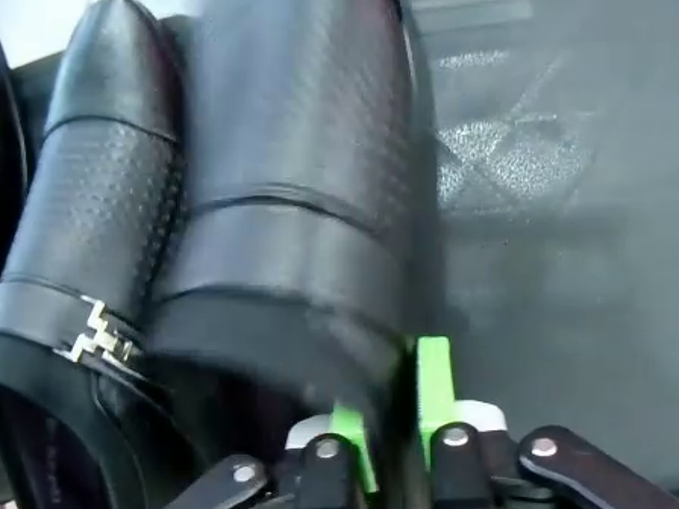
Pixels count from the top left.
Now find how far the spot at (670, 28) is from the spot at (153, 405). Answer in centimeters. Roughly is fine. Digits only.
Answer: 25
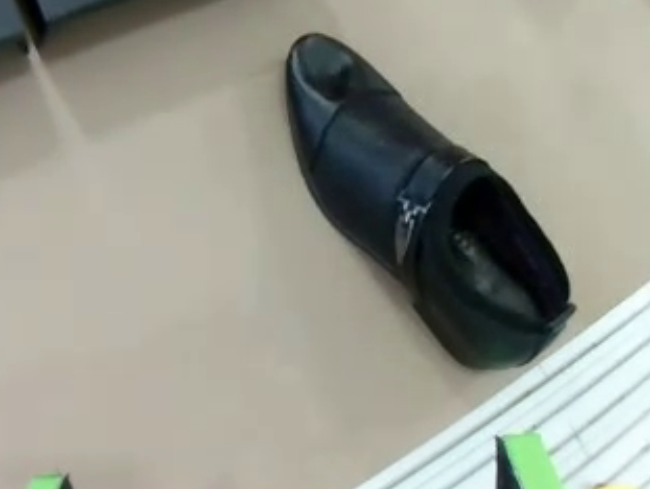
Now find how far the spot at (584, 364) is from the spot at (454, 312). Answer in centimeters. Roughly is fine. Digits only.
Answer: 31
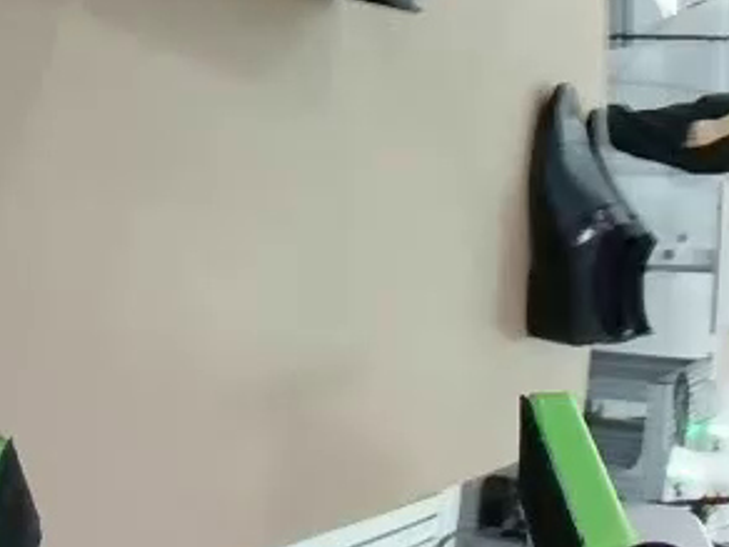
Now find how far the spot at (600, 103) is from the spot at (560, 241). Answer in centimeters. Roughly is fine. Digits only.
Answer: 31
